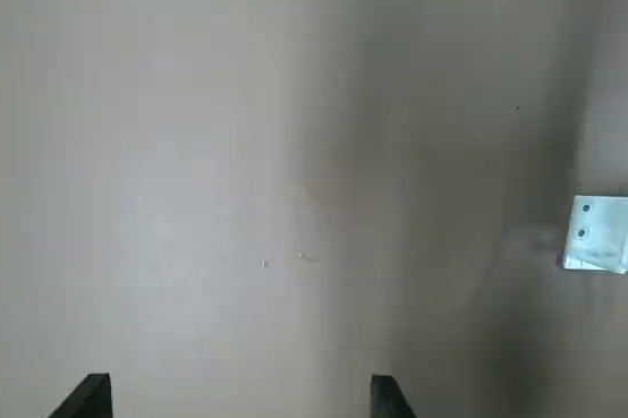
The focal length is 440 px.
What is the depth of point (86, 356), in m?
0.62
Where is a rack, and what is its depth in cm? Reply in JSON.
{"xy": [596, 233], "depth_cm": 57.4}
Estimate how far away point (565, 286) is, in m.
0.61
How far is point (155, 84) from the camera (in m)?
0.54
